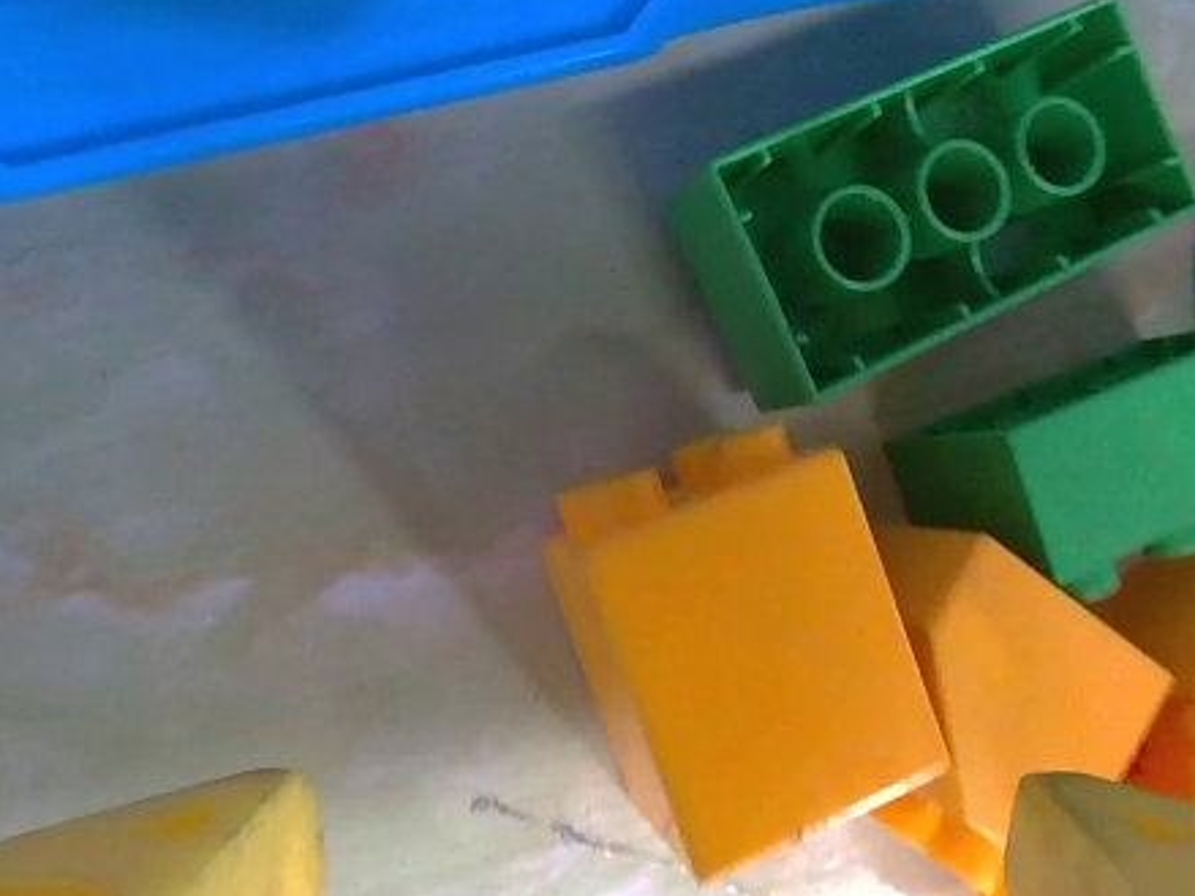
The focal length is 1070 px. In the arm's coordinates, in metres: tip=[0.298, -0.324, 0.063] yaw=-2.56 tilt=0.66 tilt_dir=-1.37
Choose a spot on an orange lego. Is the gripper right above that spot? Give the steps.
Orange lego: pixel (725, 600)
Spot straight below the gripper: (613, 720)
Error right in the picture ≈ 0.011 m
Error up in the picture ≈ 0.013 m
Picture right, in the arm's axes = (cos(yaw), sin(yaw)) = (cos(-2.56), sin(-2.56)) = (-0.836, -0.549)
Picture up, in the arm's axes = (-sin(yaw), cos(yaw)) = (0.549, -0.836)
Move = error right * picture right + error up * picture up = 0.011 * (-0.836, -0.549) + 0.013 * (0.549, -0.836) = (-0.002, -0.017) m
New position = tip + move = (0.298, -0.324) + (-0.002, -0.017) = (0.296, -0.341) m
Distance to move = sqrt((-0.002)^2 + (-0.017)^2) = 0.017 m
Lined up (within 0.02 m)? 0.017 < 0.02, so yes
